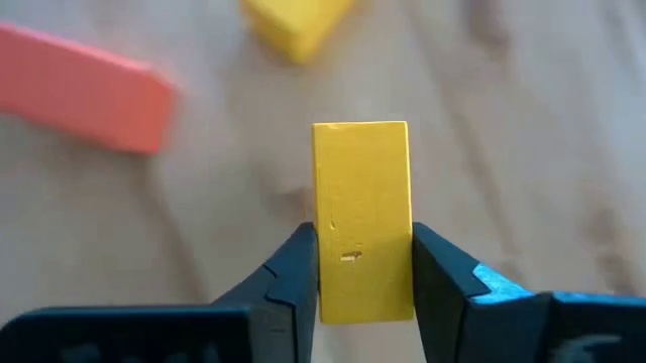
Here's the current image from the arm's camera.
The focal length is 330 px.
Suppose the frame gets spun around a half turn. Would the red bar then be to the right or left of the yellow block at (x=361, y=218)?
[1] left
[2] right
[2] right
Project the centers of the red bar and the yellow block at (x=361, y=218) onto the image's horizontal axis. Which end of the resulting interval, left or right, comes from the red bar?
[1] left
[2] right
[1] left
